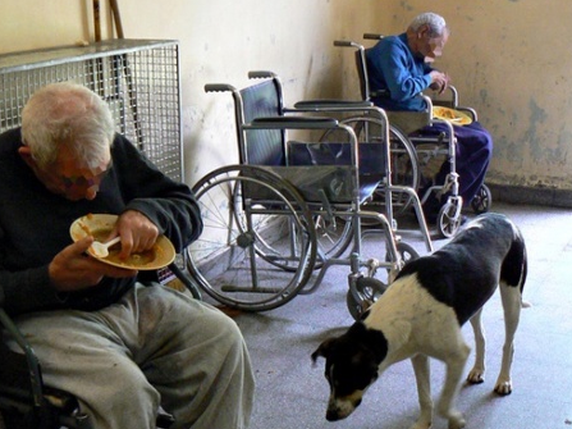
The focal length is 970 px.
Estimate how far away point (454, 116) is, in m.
4.812
